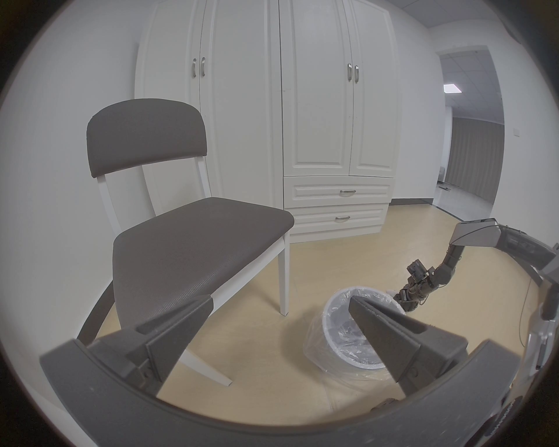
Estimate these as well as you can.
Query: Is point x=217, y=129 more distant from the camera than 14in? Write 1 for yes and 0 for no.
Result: 1
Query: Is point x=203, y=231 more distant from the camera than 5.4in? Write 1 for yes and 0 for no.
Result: 1
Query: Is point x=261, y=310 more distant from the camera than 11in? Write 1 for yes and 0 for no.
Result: 1
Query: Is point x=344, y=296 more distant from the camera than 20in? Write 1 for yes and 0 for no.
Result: 0
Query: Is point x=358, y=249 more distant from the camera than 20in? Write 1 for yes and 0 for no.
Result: 1
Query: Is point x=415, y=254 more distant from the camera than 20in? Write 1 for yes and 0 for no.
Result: 1
